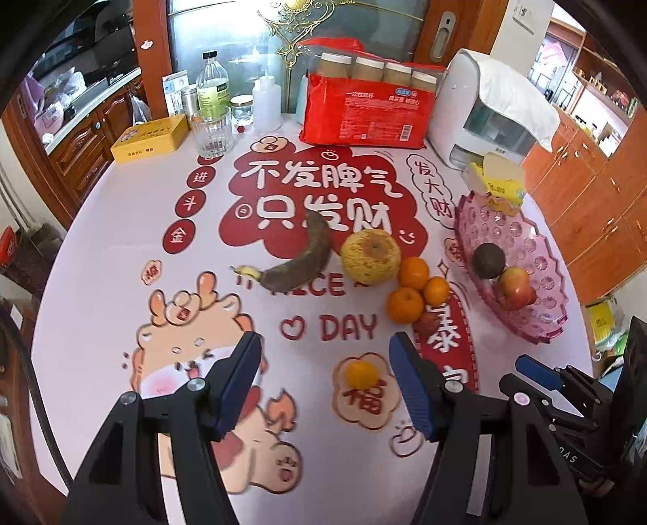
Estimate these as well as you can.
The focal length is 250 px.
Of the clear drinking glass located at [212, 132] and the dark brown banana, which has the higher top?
It's the clear drinking glass.
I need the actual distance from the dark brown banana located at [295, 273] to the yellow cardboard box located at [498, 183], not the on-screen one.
roughly 47.0 cm
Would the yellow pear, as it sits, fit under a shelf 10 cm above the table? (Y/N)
Y
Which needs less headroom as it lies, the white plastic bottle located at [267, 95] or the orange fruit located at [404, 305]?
The orange fruit is less tall.
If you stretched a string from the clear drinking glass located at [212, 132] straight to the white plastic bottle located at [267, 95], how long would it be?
Somewhere around 13.6 cm.
